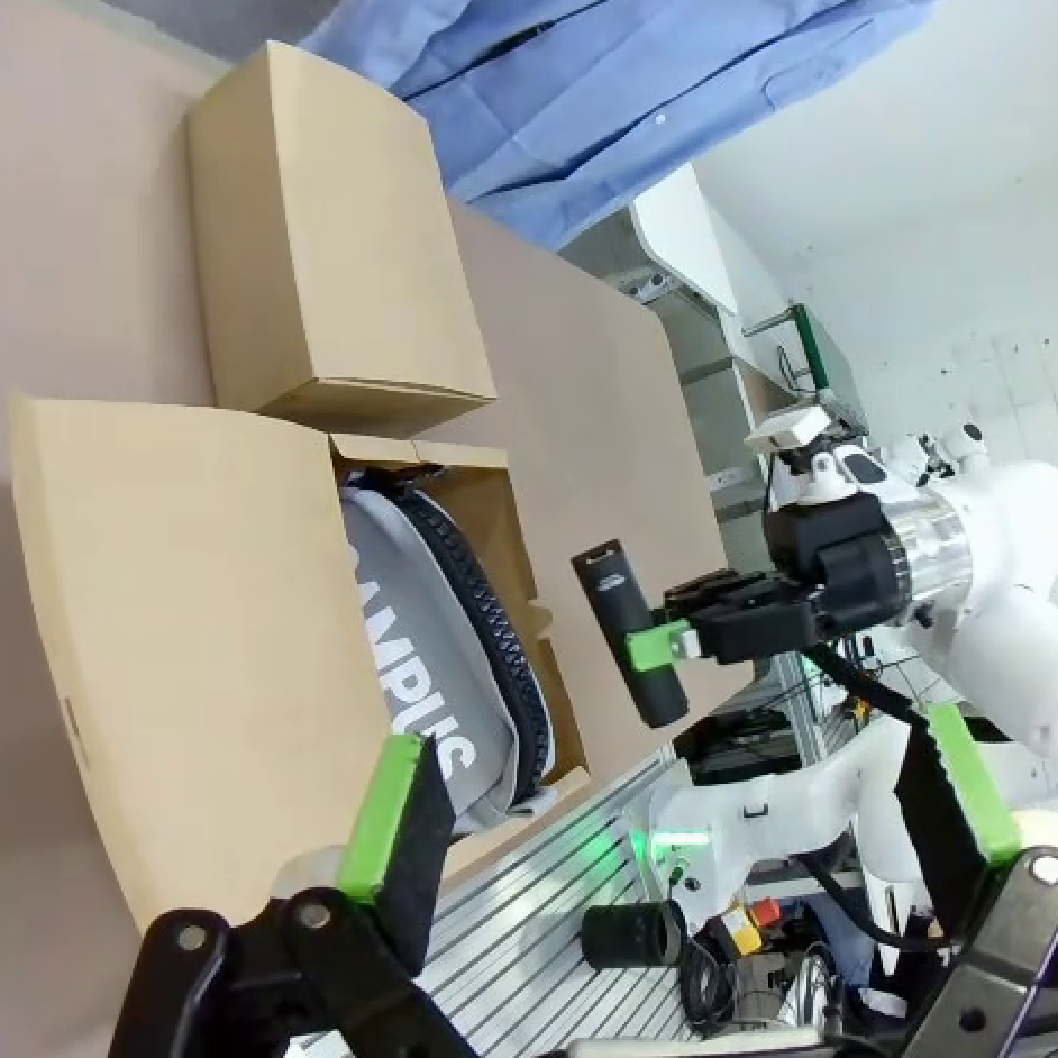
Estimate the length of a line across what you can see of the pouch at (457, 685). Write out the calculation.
Real size ≈ 21.3 cm
Edge pixels: (359, 474), (517, 812)
Apparent size = √((517 - 359)² + (812 - 474)²) = 373 px
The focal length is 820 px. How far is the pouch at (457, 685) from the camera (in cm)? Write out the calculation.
Distance = focal length · real size / apparent size = 820 · 21.3 / 373 = 46.8 cm
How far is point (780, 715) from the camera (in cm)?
238.8
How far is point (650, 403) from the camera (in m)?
1.117
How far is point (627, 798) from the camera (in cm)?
104.9
